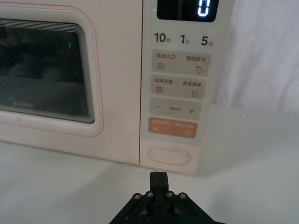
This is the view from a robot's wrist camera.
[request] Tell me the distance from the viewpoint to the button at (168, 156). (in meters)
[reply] It's 0.248 m away.
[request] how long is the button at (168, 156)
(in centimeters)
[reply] It comes to about 5.7 cm.
